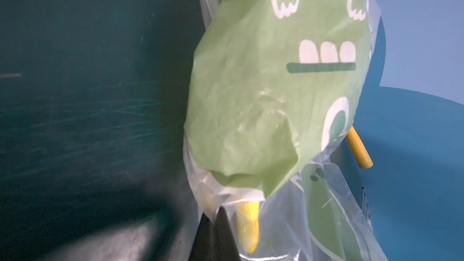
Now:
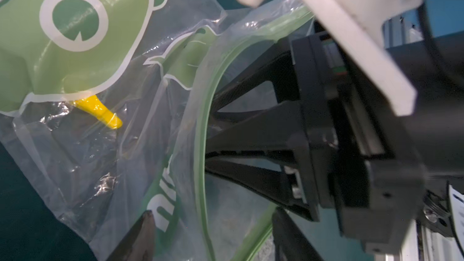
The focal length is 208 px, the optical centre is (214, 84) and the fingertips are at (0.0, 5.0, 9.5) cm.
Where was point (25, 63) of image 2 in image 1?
[290, 162]
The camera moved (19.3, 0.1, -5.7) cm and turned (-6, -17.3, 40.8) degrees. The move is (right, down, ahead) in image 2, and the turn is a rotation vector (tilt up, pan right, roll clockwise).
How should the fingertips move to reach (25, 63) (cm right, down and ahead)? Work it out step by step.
Same point in image 1: (290, 162)
Lens distortion: small
Without the rotation = (290, 162) rotated by (6, 17.3, -40.8) degrees = (399, 48)
Parallax in x = 399 - 25 = 374 px
Pixels from centre = 399 - 214 = 185 px
Depth = (focal length * move right - pixels from centre * move ahead) / parallax = (208 * 19.3 - 185 * (-5.7)) / 374 = (4014.4 - (-1054.5)) / 374 = 5068.9 / 374 = 13.6 cm
Right of the camera = (x - centre x) * depth / focal length = (25 - 214) * 13.6 / 208 = -12.4 cm
Down from the camera = (y - centre y) * depth / focal length = (63 - 84) * 13.6 / 208 = -1.4 cm
From the fingertips = (right, down, depth) - fingertips = (-12.4, -1.4, 13.6) - (0.0, 5.0, 9.5) = (-12.4, -6.4, 4.1) cm
Would closing now pinch that exact spot? no
